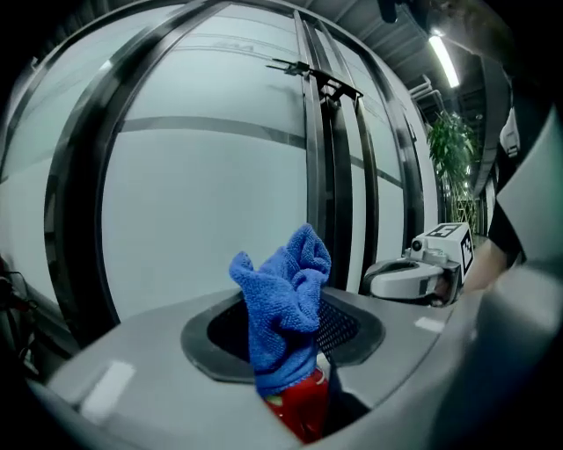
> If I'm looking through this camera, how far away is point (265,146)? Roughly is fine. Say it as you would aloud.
Three hundred fifty-six millimetres
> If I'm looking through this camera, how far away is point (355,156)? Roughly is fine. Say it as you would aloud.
Five hundred seven millimetres
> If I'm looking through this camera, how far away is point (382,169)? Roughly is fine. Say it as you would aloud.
Six hundred two millimetres
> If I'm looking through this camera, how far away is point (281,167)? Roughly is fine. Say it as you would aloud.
Three hundred seventy-four millimetres
